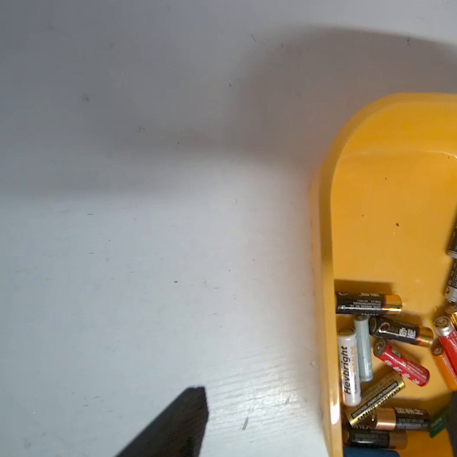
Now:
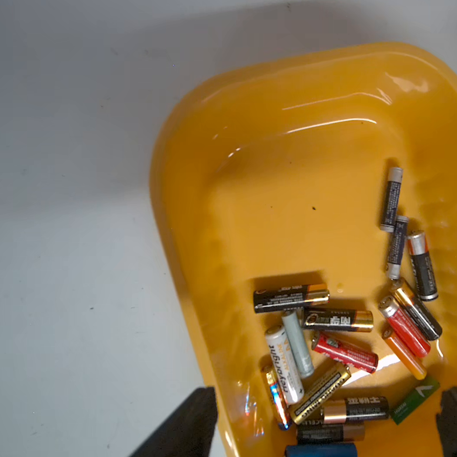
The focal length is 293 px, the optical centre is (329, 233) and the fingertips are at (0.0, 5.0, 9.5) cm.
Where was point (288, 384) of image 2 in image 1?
[352, 386]
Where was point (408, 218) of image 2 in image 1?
out of view
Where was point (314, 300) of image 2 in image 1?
[390, 309]
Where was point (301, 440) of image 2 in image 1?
[352, 443]
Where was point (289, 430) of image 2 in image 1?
[345, 431]
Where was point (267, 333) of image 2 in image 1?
[340, 334]
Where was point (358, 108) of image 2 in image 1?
[450, 145]
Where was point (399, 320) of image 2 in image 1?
[453, 341]
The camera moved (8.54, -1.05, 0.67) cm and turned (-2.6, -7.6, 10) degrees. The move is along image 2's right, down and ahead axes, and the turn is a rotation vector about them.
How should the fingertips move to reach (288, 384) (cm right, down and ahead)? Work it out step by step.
In image 1: (352, 386)
Lens distortion: small
Corrected for the turn = (352, 386) rotated by (2.6, 7.6, -10) degrees = (416, 363)
Parallax in x = 416 - 288 = 128 px
Pixels from centre = 416 - 329 = 87 px
Depth = (focal length * move right - pixels from centre * move ahead) / parallax = (293 * 8.54 - 87 * 0.67) / 128 = (2502.22 - 58.29) / 128 = 2443.93 / 128 = 19.1 cm
Right of the camera ~ -2.7 cm
Down from the camera ~ 9.2 cm
Offset = (right, down, depth) - fingertips = (-2.7, 9.2, 19.1) - (0.0, 5.0, 9.5) = (-2.7, 4.2, 9.6) cm
Would the fingertips close on that exact spot? no
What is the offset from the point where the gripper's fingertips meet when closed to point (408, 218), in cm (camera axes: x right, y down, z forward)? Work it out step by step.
In image 1: out of view, so can't triangulate
Depth by eye ~ 21.0 cm
Right of the camera = (x - centre x) * depth / focal length = (408 - 329) * 21.0 / 293 = 5.7 cm
Down from the camera = (y - centre y) * depth / focal length = (218 - 233) * 21.0 / 293 = -1.1 cm
Offset = (right, down, depth) - fingertips = (5.7, -1.1, 21.0) - (0.0, 5.0, 9.5) = (5.7, -6.1, 11.5) cm
Would the fingertips close on that exact spot? no
